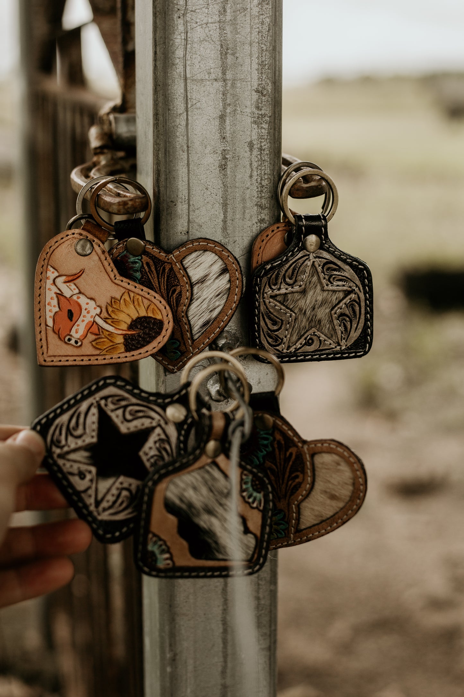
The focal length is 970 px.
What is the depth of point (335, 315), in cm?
49.7
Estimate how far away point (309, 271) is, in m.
0.49
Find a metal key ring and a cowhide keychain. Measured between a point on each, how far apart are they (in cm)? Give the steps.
Metal key ring: at (204, 357), depth ≈ 43.8 cm
Cowhide keychain: at (205, 505), depth ≈ 43.7 cm
Gap in the image plane ≈ 6.7 cm
Depth gap = 43.8 − 43.7 = 0.1 cm
Total distance = √(gap in the image plane² + depth gap²) = √(6.7² + 0.1²) = 6.7 cm
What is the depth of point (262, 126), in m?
0.46
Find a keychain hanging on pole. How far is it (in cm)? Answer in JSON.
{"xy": [309, 286], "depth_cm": 49.5}
